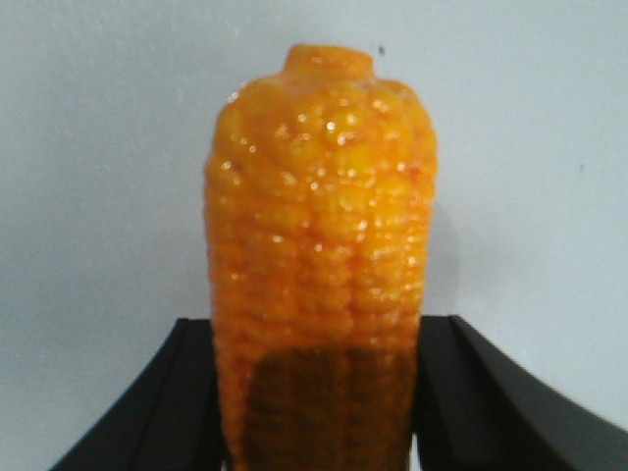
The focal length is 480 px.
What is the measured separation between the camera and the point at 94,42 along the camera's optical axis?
0.128 m

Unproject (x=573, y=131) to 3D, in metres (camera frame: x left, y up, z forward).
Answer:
(-0.074, 0.026, 0.137)

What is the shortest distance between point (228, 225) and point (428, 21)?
0.088m

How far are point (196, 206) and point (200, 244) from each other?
11 mm

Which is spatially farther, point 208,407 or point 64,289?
point 64,289

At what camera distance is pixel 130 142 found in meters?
0.131

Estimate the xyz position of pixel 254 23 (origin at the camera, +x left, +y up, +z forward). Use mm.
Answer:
(15, 53, 129)

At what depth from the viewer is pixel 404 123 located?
0.081m

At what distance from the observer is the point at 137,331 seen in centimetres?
13.7

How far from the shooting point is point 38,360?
0.136m

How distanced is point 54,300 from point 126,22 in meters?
0.078

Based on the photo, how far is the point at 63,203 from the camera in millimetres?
132

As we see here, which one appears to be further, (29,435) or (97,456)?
(29,435)

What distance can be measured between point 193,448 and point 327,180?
1.81 inches

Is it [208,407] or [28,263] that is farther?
[28,263]

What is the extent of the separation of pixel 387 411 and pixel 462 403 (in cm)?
1.3

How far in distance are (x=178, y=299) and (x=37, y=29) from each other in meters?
0.080

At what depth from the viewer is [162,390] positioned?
3.39 inches

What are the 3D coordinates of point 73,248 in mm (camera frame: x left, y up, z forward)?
(65, -7, 134)

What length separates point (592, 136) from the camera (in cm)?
13.7

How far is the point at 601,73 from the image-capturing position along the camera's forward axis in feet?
0.444
